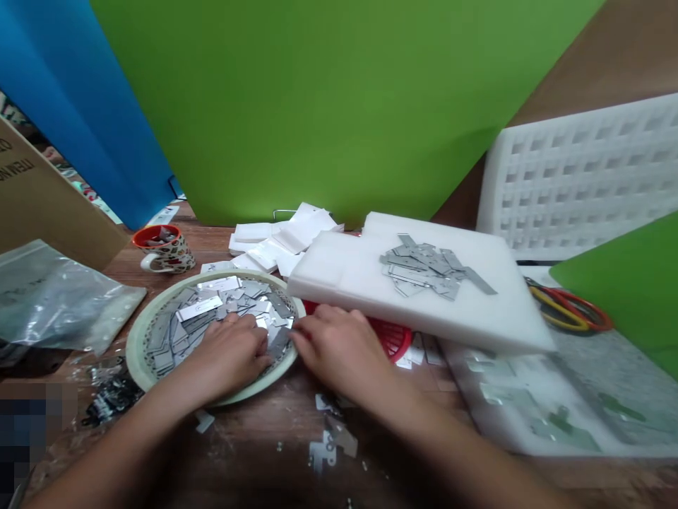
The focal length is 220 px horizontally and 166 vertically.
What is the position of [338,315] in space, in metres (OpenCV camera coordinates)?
(-0.002, 0.095, 0.266)

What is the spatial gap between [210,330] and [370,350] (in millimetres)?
194

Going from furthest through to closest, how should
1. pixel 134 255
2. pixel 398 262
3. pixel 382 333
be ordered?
1. pixel 134 255
2. pixel 382 333
3. pixel 398 262

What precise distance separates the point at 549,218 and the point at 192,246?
0.757 metres

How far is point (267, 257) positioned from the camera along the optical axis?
44.8 cm

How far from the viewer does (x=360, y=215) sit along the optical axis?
57.2cm

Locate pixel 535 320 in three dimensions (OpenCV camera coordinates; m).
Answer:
(0.254, 0.116, 0.346)

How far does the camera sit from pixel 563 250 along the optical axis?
54.6 cm

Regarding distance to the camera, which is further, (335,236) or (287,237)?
(287,237)

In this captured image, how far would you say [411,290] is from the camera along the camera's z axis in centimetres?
33.0

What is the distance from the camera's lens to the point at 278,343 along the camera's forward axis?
30.8 centimetres

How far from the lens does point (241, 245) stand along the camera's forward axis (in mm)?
461

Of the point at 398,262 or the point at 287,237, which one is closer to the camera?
the point at 398,262

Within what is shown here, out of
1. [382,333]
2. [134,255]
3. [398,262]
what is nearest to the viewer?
[398,262]

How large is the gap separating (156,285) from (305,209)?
0.389m

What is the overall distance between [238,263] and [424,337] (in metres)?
0.396

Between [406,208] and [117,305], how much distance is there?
676 millimetres

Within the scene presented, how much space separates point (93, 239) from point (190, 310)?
322 mm

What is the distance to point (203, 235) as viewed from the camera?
527mm

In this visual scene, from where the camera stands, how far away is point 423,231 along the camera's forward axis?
1.531 ft

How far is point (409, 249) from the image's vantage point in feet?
1.316

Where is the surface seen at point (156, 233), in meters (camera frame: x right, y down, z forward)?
(-0.352, -0.054, 0.376)

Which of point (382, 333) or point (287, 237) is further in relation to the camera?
point (287, 237)
